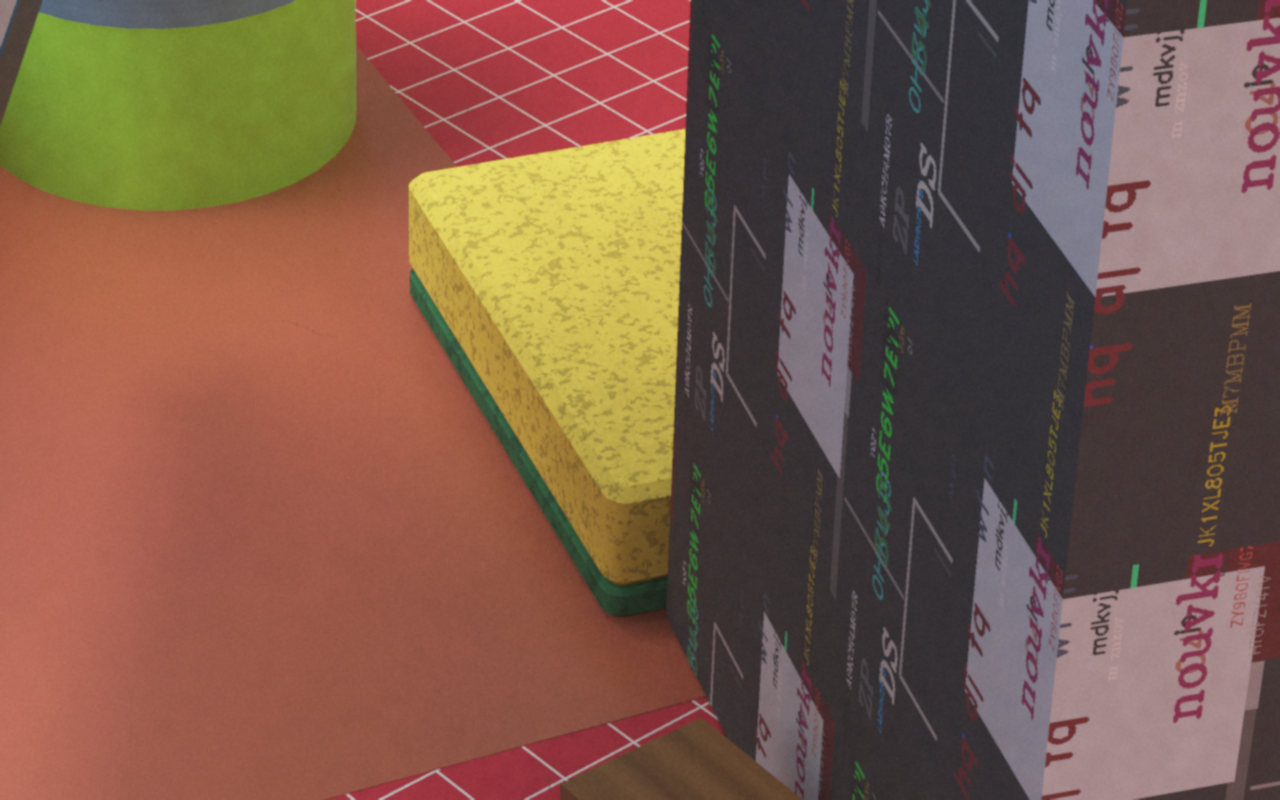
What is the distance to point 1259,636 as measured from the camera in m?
0.506

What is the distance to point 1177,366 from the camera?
0.478 m

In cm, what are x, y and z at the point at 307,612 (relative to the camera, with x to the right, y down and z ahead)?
(-5.6, 3.6, 67.6)

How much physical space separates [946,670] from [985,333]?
0.056 meters

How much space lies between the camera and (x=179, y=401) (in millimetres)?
727

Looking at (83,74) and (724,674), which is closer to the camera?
(724,674)

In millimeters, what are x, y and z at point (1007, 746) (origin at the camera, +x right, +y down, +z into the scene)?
(47, 45, 520)

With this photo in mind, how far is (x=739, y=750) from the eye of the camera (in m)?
0.607

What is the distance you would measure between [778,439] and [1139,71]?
15.7 centimetres

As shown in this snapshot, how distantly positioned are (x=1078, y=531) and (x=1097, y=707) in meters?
0.029

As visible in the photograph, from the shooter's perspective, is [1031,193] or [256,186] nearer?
[1031,193]

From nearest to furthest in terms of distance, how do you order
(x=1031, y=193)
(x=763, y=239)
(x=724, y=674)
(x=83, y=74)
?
(x=1031, y=193) → (x=763, y=239) → (x=724, y=674) → (x=83, y=74)

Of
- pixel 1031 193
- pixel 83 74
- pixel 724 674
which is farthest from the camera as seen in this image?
pixel 83 74

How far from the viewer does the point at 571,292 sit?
713 mm

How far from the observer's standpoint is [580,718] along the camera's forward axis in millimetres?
655

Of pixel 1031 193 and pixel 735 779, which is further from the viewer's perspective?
pixel 735 779

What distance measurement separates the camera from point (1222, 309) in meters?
0.475

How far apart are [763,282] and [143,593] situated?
0.141m

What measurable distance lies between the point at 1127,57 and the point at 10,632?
28.0cm

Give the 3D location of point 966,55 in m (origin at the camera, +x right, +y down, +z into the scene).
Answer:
(0.040, -0.043, 0.499)

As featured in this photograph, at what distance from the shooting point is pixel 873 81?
53.4 cm

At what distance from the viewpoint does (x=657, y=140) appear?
757 mm

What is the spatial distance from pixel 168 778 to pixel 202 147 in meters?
0.174
